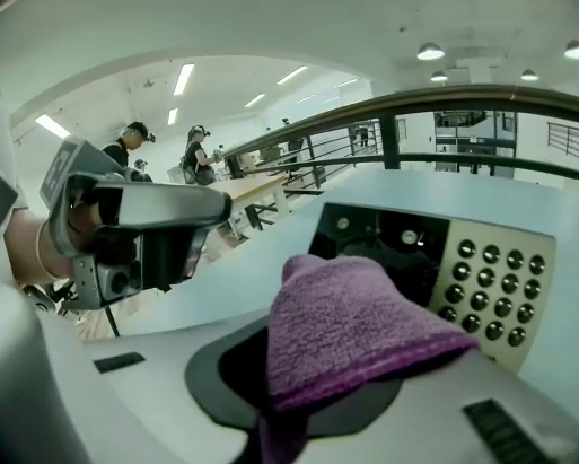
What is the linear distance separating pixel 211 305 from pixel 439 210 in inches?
16.31

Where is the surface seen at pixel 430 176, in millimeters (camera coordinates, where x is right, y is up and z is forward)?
(418, 160, 398)

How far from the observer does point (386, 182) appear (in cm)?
44.8

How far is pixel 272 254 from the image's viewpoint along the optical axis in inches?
11.47

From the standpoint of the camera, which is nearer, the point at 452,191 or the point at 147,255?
the point at 147,255

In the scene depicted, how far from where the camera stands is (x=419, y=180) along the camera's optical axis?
40.2cm

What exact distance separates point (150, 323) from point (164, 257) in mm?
173

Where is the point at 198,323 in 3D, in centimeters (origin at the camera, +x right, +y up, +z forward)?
(-12.0, -12.0, 19.6)

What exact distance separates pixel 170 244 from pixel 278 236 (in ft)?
0.737

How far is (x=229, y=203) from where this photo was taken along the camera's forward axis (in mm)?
127

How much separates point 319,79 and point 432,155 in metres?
5.410

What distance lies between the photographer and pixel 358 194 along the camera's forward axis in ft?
1.366

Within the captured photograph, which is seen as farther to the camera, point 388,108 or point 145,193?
point 388,108

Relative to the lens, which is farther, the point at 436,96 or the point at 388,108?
the point at 388,108

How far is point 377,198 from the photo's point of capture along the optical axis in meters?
0.372

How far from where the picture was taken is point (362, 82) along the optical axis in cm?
342.1

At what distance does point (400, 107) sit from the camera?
1.414 feet
